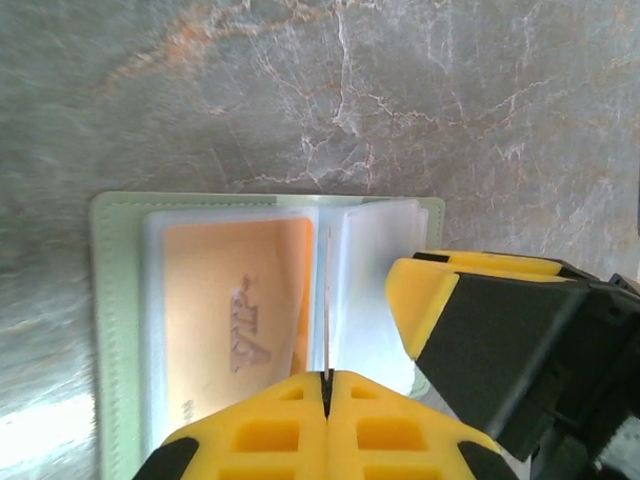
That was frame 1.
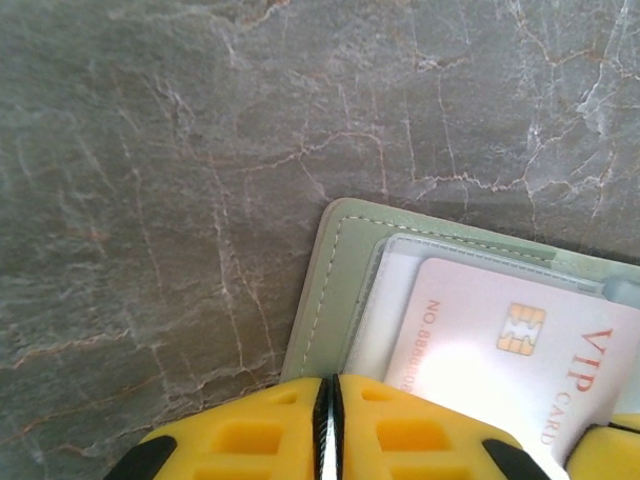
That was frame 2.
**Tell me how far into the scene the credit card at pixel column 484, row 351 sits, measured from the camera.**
approximately 9.4 centimetres

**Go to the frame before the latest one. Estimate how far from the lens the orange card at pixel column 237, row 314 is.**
approximately 14.0 centimetres

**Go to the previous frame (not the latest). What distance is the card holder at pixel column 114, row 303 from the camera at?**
approximately 12.0 centimetres

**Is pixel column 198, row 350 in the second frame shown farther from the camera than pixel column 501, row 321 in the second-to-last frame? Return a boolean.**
false

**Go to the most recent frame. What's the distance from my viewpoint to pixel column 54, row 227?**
approximately 6.3 centimetres

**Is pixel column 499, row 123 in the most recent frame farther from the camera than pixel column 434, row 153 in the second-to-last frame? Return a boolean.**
false

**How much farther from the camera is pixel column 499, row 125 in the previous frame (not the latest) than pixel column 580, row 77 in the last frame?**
13.7 centimetres

